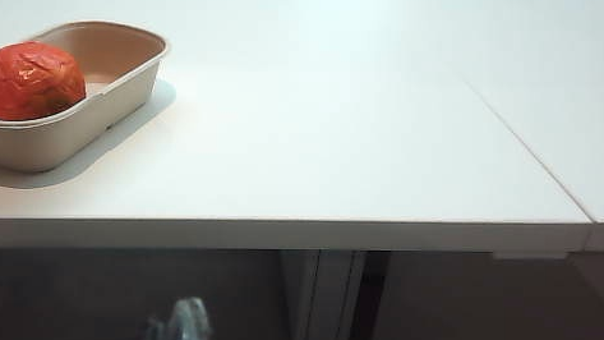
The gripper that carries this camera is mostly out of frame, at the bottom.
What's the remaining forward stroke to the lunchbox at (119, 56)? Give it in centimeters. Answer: 39.3 centimeters.
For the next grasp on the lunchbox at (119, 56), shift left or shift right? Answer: Left.
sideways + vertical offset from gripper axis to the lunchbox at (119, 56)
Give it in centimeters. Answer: 9.2 centimeters to the left / 15.4 centimeters down.
